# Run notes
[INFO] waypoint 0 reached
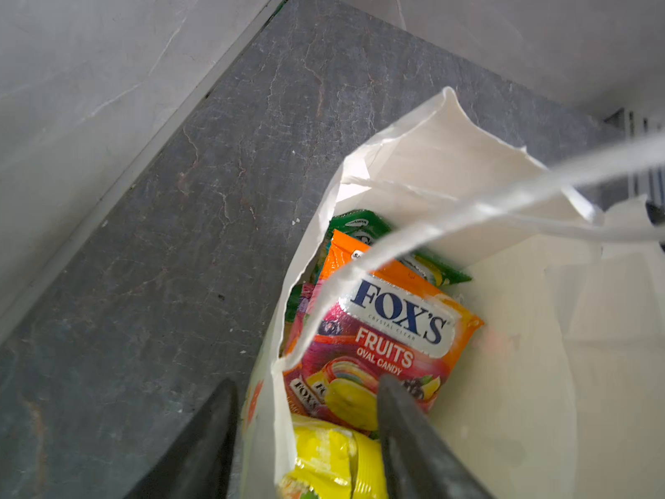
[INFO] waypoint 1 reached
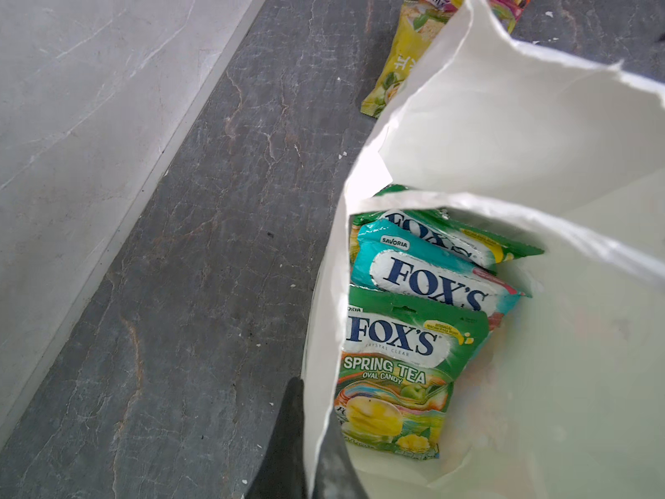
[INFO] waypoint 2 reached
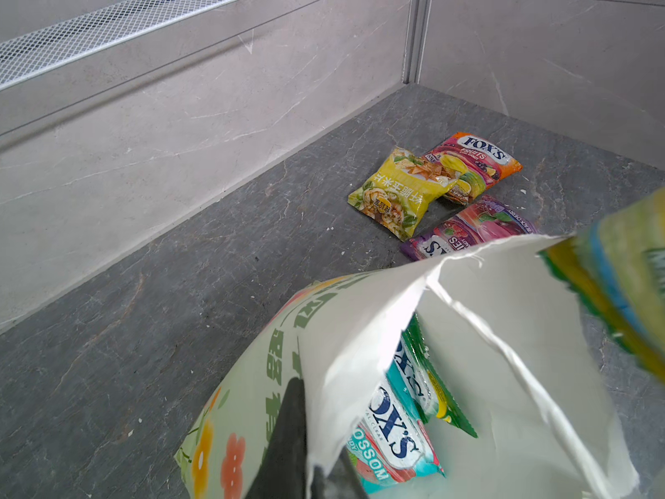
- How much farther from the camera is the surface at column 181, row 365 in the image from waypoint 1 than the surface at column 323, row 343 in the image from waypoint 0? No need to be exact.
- 94 mm
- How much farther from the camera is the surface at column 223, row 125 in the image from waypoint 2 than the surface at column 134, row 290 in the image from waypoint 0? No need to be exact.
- 192 mm
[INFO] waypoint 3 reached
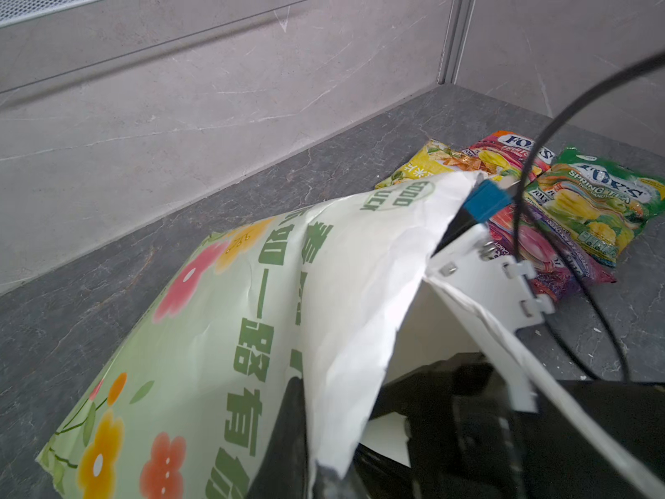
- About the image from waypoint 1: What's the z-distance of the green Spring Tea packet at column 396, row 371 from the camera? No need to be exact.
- 240 mm
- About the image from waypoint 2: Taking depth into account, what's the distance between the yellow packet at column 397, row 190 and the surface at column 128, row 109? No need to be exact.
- 432 mm
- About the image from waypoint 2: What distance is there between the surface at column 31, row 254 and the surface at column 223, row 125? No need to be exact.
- 364 mm
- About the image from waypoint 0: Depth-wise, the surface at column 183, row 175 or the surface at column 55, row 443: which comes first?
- the surface at column 55, row 443
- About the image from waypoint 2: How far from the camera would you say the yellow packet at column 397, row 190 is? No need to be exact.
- 463 mm
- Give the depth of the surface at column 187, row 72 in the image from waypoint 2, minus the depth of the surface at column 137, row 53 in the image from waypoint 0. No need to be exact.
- 110 mm
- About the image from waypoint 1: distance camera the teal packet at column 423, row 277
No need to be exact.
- 220 mm
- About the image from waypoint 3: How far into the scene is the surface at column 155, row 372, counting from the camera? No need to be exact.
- 135 mm
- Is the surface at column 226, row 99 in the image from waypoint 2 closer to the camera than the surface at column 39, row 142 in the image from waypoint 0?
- no
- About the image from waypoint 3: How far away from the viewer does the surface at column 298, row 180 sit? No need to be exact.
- 514 mm
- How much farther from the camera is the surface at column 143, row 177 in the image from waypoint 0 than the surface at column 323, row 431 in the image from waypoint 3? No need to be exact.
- 279 mm
